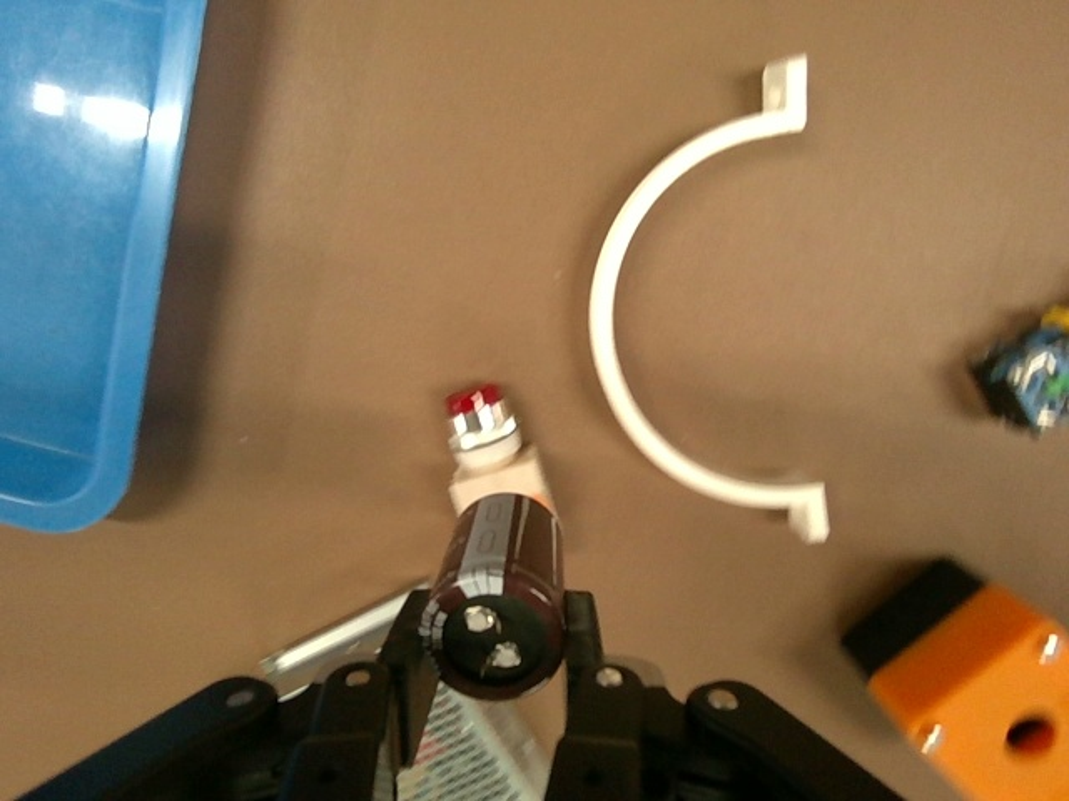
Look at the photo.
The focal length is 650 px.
The capacitor is the target; the vertical direction the indicator lamp needs to travel in the image is down.
the depth move for the capacitor to reach the indicator lamp, relative to the camera, is farther
